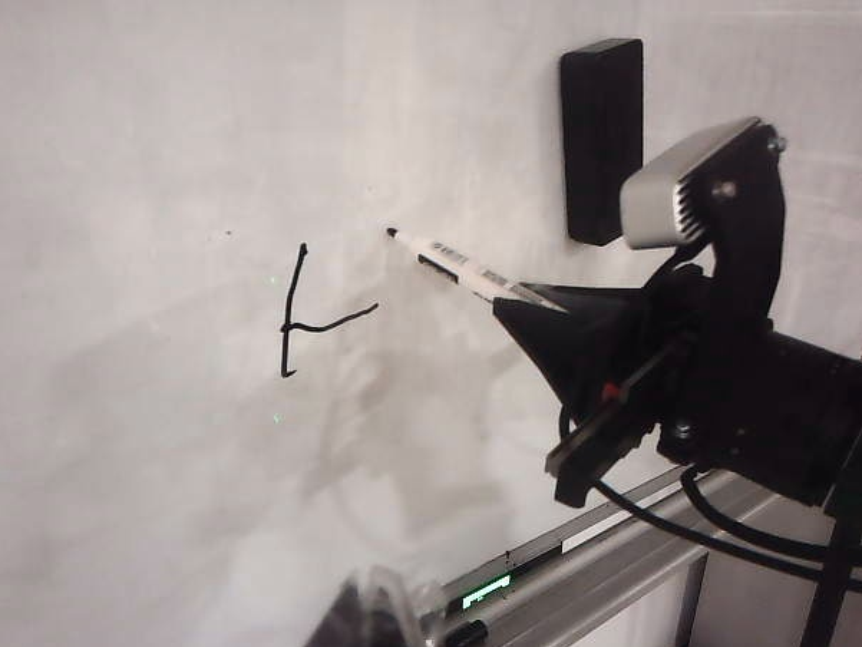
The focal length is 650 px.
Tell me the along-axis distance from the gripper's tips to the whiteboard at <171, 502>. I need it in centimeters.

Approx. 19.0 cm.

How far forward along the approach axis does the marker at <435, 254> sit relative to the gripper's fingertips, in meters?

About 0.266 m.

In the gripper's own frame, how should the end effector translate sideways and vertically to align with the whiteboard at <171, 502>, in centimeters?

Move the gripper 12.3 cm to the left and 15.4 cm down.

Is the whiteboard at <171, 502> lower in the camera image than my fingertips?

No.

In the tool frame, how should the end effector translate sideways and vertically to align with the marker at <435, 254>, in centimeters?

The sideways and vertical offset from the gripper's axis to the marker at <435, 254> is 1.3 cm to the right and 4.7 cm down.

